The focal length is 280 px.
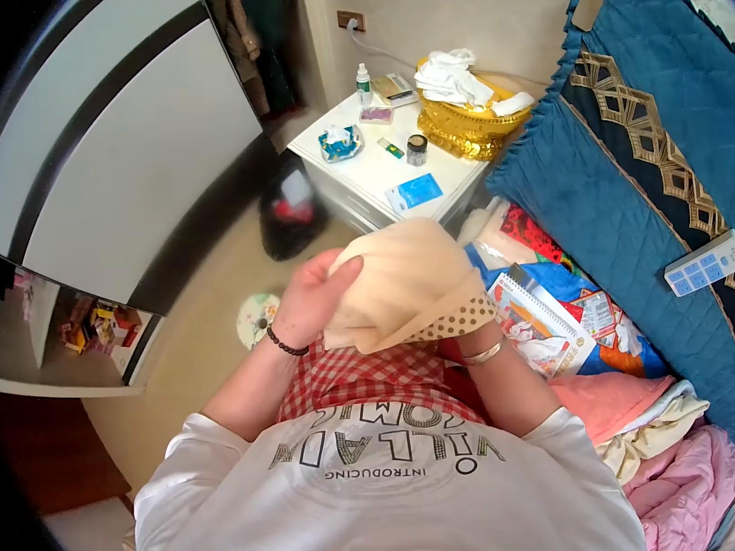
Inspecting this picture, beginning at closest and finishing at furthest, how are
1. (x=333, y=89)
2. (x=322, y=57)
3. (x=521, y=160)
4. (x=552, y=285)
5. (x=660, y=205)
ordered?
(x=660, y=205)
(x=521, y=160)
(x=552, y=285)
(x=322, y=57)
(x=333, y=89)

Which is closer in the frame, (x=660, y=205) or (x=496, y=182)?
(x=660, y=205)

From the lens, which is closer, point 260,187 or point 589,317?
point 589,317

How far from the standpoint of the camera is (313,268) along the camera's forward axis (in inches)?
11.62

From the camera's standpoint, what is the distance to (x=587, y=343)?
1.690 ft

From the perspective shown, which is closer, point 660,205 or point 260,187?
point 660,205

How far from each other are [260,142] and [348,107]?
0.414m

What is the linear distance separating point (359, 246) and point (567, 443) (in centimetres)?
31.7

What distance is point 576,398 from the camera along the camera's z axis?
39.1cm

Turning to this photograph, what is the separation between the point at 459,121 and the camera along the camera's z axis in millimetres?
555

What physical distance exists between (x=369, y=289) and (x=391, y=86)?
2.383 feet

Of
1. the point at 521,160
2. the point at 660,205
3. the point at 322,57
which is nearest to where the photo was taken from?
the point at 660,205

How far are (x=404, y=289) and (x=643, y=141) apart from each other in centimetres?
41.4

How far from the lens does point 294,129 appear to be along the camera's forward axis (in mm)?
1137

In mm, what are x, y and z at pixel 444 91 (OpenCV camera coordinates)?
(158, -408, 511)

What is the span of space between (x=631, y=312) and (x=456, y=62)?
744 mm

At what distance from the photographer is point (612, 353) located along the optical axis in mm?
498

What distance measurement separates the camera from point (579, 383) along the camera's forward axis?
417 mm

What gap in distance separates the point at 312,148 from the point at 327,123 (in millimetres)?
83

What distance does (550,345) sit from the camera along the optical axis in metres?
0.515

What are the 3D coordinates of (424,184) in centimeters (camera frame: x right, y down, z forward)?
(13.0, -21.6, 63.9)

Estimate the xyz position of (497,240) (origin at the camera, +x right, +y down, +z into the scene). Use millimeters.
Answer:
(297, -81, 604)

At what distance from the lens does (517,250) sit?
0.590m
